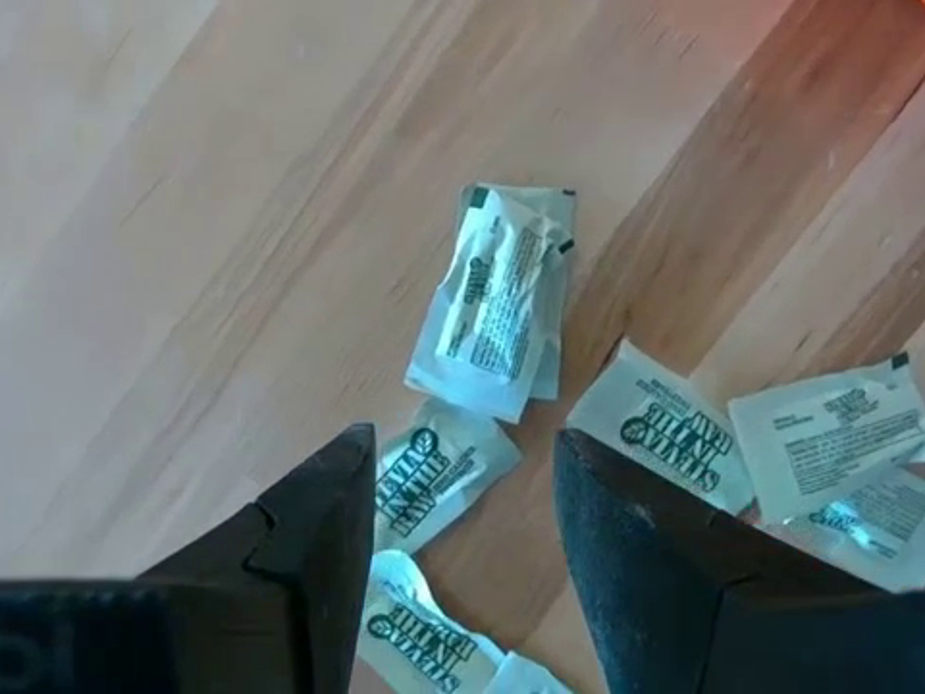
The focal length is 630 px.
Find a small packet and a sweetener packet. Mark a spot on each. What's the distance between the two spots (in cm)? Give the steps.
Small packet: pixel (453, 453), depth ≈ 18.6 cm
Sweetener packet: pixel (486, 344), depth ≈ 17.8 cm
Gap in the image plane ≈ 3.4 cm
Depth gap = 18.6 − 17.8 = 0.8 cm
Distance = √(gap in the image plane² + depth gap²) = √(3.4² + 0.8²) = 3.5 cm
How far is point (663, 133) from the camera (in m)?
0.182
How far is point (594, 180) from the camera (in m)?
0.184
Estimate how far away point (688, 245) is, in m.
0.184
